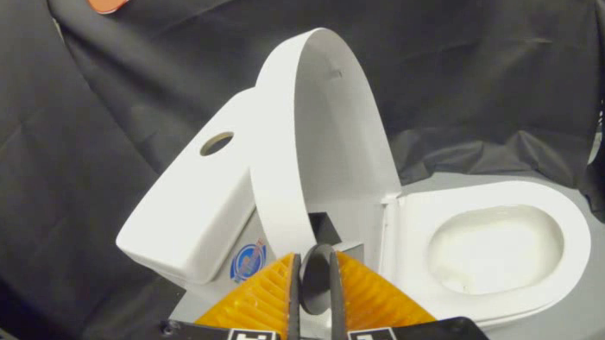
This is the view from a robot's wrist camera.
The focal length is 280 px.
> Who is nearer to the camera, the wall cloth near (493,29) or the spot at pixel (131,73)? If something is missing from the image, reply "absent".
It's the wall cloth near (493,29).
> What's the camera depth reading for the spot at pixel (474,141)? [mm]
Approximately 1021 mm.
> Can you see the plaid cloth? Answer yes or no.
No
